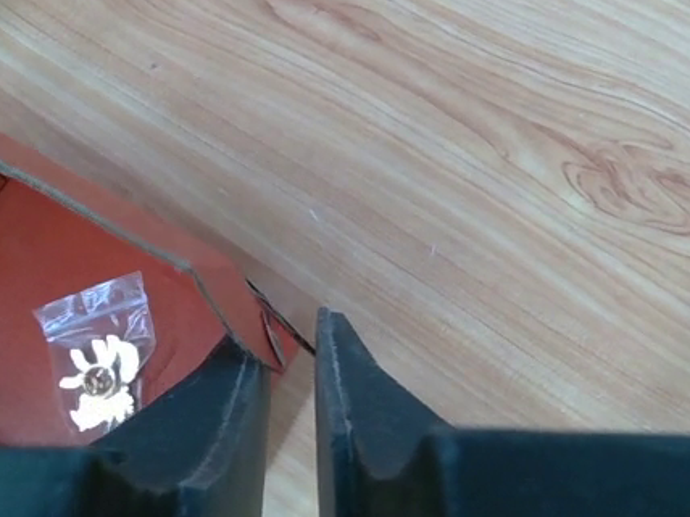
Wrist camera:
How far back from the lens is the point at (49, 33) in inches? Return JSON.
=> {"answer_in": 10.1}
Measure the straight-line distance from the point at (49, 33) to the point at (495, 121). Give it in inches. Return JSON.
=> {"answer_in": 6.7}
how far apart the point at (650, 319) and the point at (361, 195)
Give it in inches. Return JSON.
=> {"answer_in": 4.0}
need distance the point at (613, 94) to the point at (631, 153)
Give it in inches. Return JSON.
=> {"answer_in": 0.9}
